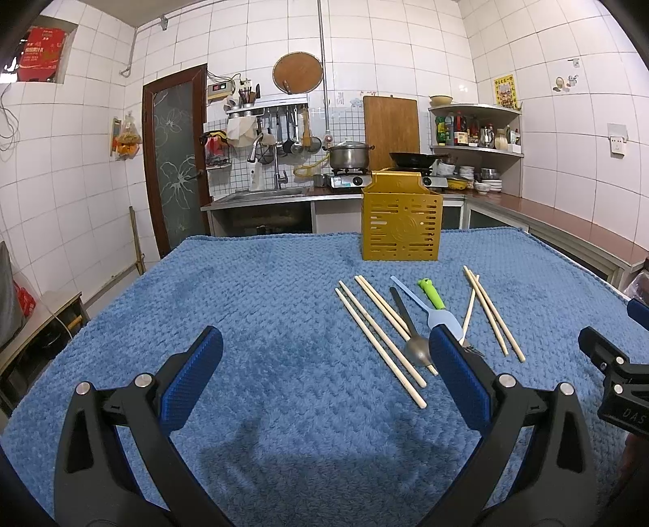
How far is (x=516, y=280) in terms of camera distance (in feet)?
1.178

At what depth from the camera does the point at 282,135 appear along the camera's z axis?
1596 millimetres

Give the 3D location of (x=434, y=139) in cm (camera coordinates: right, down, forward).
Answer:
(87.9, -95.2, 170.8)

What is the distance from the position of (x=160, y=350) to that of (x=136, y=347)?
4.2 cm

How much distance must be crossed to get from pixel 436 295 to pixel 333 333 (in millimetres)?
158

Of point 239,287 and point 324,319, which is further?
point 239,287

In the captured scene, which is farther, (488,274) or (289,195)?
(289,195)

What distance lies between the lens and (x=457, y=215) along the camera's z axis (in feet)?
4.413

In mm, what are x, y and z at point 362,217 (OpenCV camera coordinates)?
(72, -78, 464)

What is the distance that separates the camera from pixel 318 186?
66.29 inches

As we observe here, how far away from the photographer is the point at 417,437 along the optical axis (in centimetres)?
14.8

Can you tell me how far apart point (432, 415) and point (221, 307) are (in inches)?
11.78

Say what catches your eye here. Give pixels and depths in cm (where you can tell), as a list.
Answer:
- green-handled fork [433, 296]: 32.8 cm
- dark handle [418, 349]: 23.1 cm
- blue towel [264, 292]: 37.4 cm
- light blue plastic spoon [442, 320]
- sink [260, 197]: 138.4 cm
- yellow perforated utensil holder [400, 221]: 44.1 cm

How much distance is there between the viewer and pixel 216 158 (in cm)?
152.6

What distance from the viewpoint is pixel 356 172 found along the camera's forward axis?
1439 mm

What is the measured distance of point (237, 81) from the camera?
1.449m

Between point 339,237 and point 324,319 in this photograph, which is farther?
point 339,237

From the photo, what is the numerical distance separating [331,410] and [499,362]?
0.612 feet
